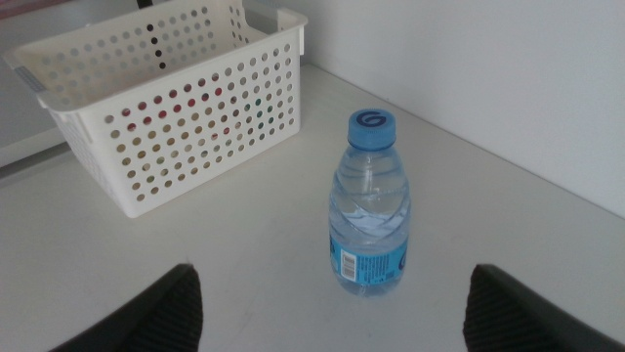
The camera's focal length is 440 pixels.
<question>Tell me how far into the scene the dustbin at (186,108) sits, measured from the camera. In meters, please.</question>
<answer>approximately 0.439 m</answer>
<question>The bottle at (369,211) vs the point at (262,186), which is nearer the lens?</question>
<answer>the bottle at (369,211)</answer>
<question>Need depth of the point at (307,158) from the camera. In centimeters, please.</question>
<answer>approximately 53.8 cm</answer>
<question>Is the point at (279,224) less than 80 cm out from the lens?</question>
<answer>yep</answer>
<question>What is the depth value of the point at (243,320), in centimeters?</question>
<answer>approximately 36.8 cm</answer>
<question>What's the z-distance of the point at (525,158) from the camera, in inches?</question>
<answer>approximately 19.3 in</answer>
